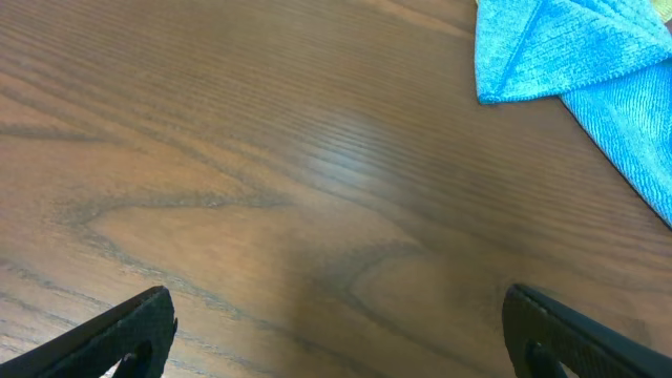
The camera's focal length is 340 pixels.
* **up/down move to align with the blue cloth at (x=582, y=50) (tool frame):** 6.0 centimetres up
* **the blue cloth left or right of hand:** right
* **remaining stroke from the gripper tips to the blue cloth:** 19.3 centimetres
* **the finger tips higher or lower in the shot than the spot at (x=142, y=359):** higher
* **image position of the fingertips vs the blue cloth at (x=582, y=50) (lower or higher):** lower
